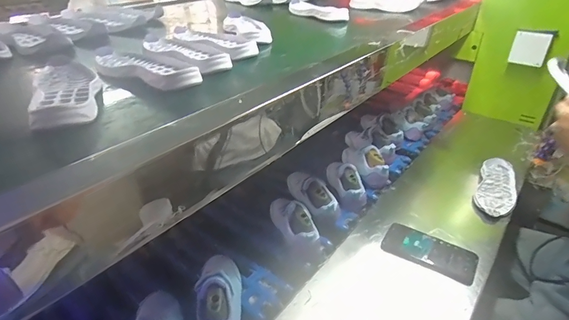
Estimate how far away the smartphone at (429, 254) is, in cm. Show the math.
Edge pixels: (386, 233), (476, 271)
Physical span across the line of sight ≈ 17.9 cm
Span in pixels = √((476 - 386)² + (271 - 233)²) = 98 px
Focal length ≈ 370 px
Depth = focal length · physical span / span in pixels = 370 · 17.9 / 98 = 67.6 cm
